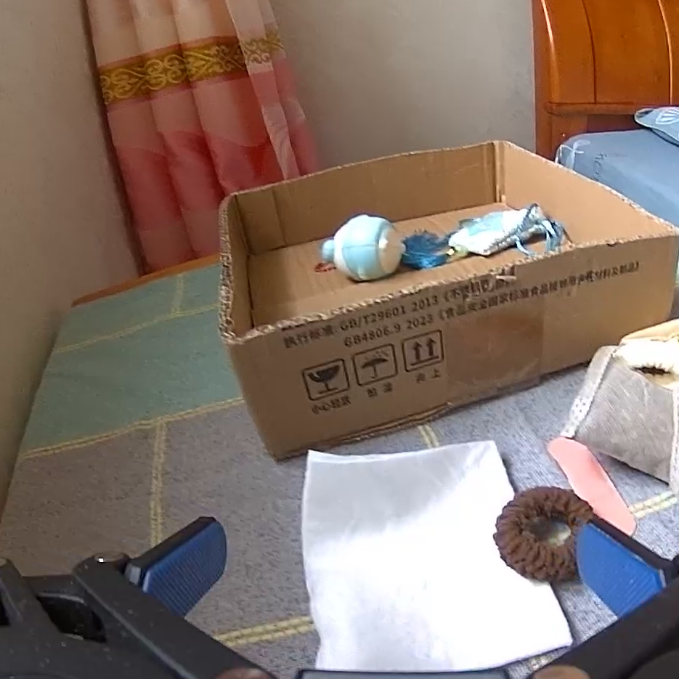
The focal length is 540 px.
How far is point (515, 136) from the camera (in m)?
1.308
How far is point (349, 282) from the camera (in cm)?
38.3
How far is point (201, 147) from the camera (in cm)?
75.1
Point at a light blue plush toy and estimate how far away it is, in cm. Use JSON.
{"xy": [365, 249], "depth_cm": 35.5}
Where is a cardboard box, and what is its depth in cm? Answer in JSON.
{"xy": [333, 357], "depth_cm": 24.7}
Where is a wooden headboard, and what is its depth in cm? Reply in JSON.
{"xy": [644, 13], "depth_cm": 100.9}
